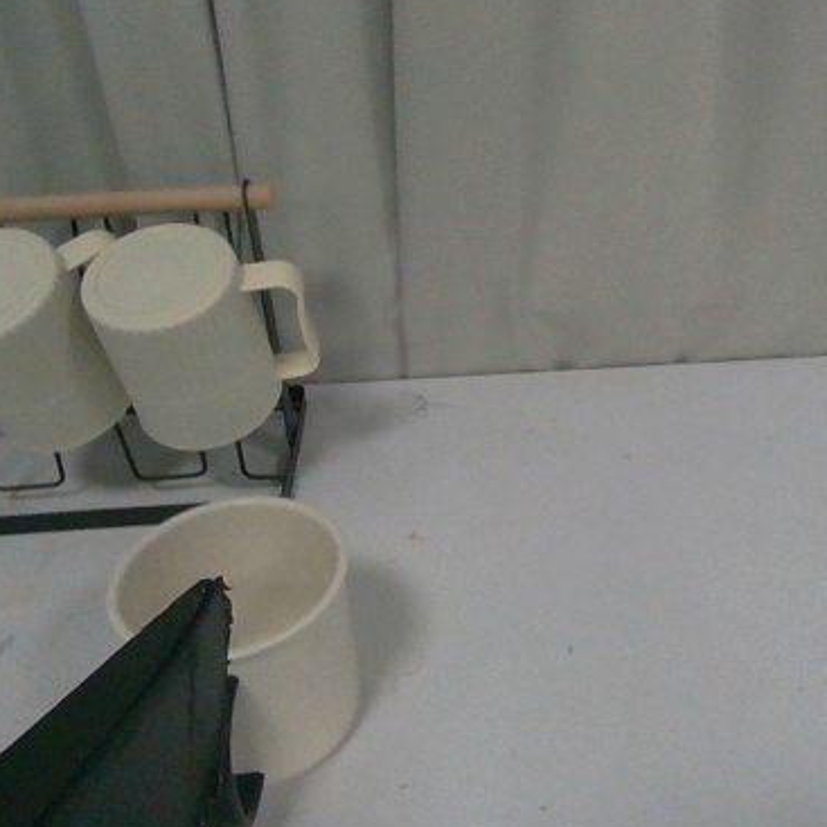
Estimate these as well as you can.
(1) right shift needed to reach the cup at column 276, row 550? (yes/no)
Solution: No
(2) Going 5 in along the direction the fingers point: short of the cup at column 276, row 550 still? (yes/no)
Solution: Yes
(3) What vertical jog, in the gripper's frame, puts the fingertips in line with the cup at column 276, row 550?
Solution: Down: 7.7 in
